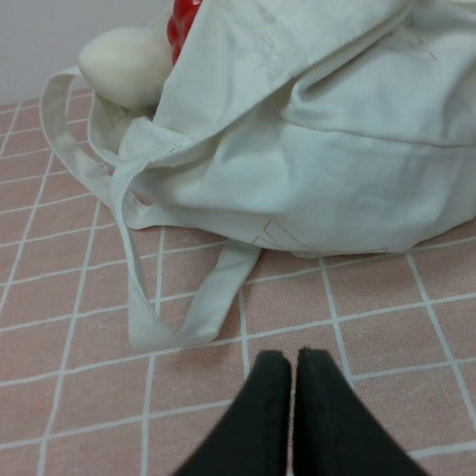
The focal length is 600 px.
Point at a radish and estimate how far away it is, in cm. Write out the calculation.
Pixel: (125, 67)
Edges: (119, 28), (133, 109)
Size in pixels = √((133 - 119)² + (109 - 28)²) = 82 px
Real size ≈ 4.2 cm
Distance = focal length × real size / size in pixels = 600 × 4.2 / 82 = 30.7 cm
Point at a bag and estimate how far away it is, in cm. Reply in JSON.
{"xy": [330, 152], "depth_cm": 25.4}
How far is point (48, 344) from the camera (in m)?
0.32
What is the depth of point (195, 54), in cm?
26.4
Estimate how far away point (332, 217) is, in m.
0.27
